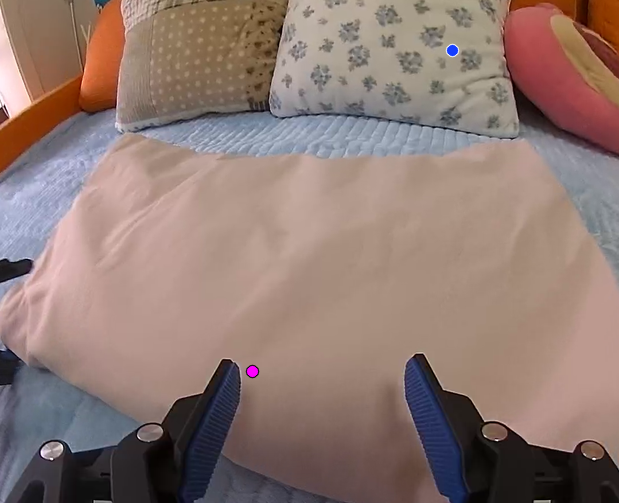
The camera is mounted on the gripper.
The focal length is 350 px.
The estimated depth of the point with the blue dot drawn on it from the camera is 410 mm.
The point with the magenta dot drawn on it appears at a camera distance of 165 mm.
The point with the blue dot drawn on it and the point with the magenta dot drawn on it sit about 482 mm from each other.
